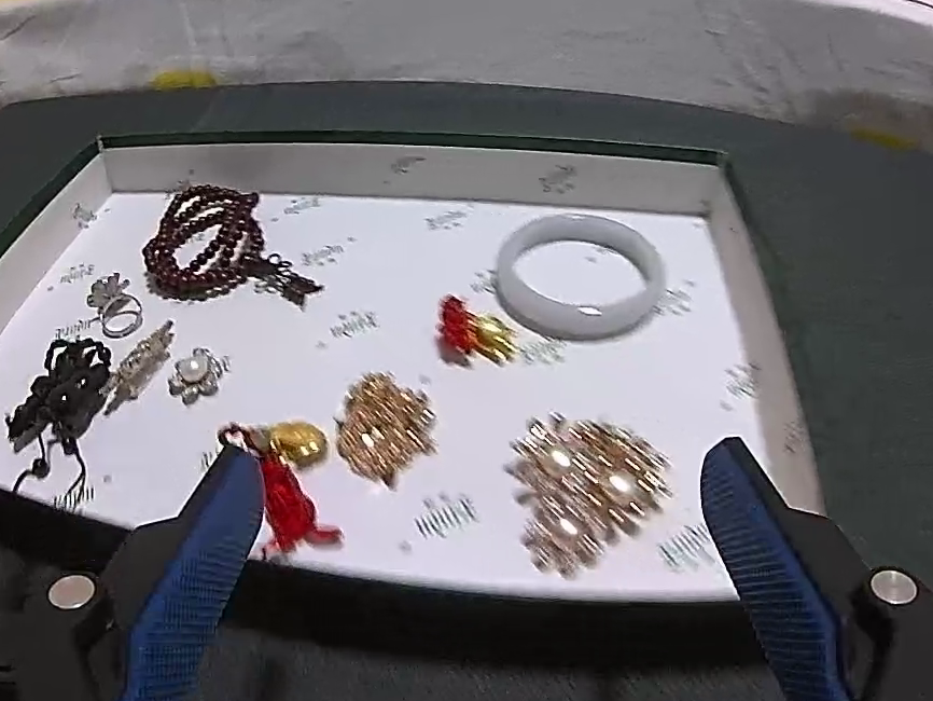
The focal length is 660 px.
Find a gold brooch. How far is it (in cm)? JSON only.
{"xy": [590, 476], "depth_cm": 18.9}
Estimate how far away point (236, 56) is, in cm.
49.7
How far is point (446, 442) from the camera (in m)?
0.21
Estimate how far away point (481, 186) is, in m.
0.31
